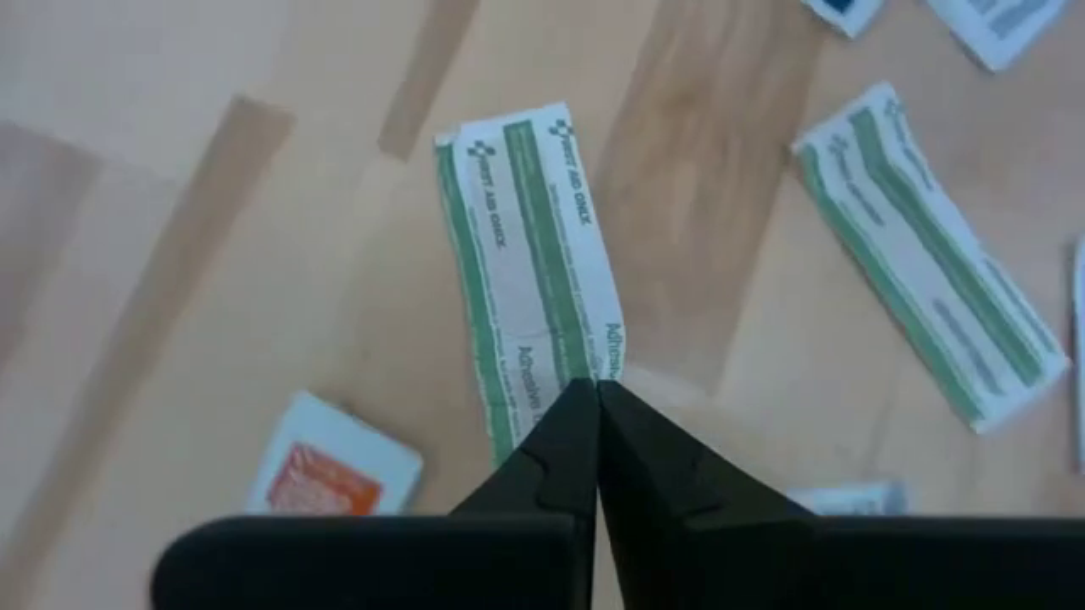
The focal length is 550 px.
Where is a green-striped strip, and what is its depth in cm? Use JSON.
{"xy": [894, 295], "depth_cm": 14.2}
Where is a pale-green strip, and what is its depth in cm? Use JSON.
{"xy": [468, 253], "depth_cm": 13.4}
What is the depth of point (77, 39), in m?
0.13
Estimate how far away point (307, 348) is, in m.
0.13
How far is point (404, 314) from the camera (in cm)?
13.0
